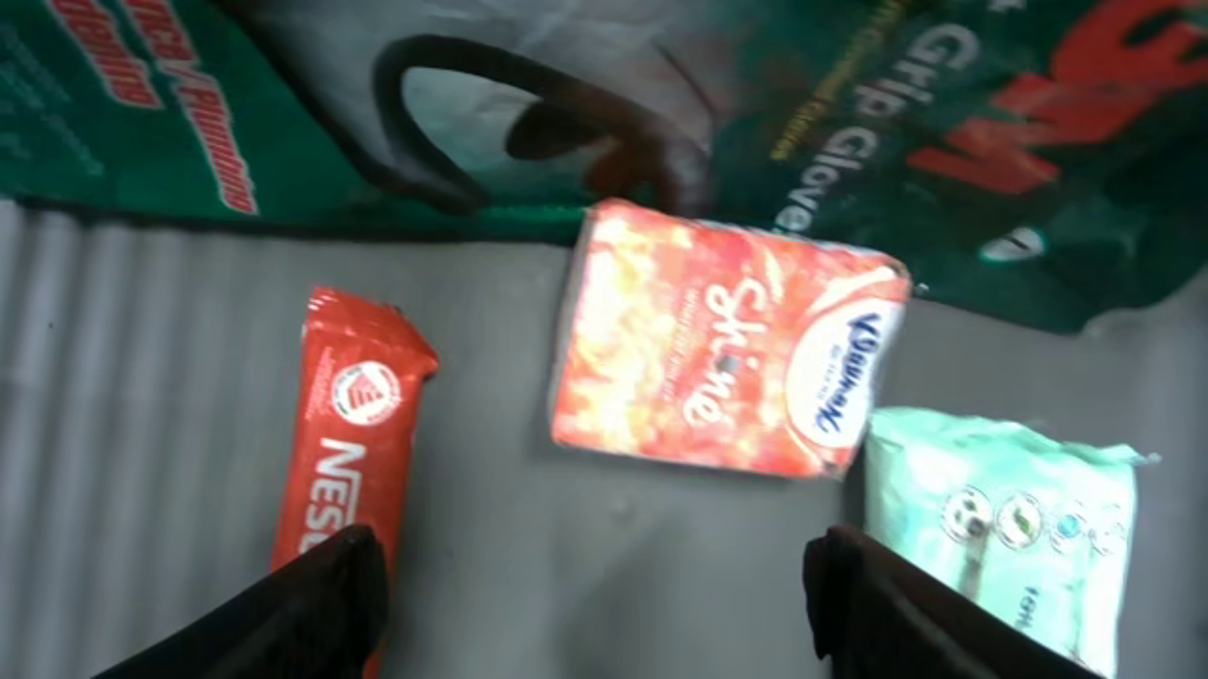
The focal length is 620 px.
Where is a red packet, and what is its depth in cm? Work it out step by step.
Pixel: (727, 338)
Edges: (571, 319), (874, 371)
Span in the image = √((874 - 571)² + (371 - 319)²) = 307 px
Real span ≈ 6.9 cm
Distance from the camera = focal length · real span / span in the image = 620 · 6.9 / 307 = 13.9 cm
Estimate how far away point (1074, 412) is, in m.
0.183
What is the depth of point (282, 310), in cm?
14.9
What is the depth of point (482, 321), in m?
0.157
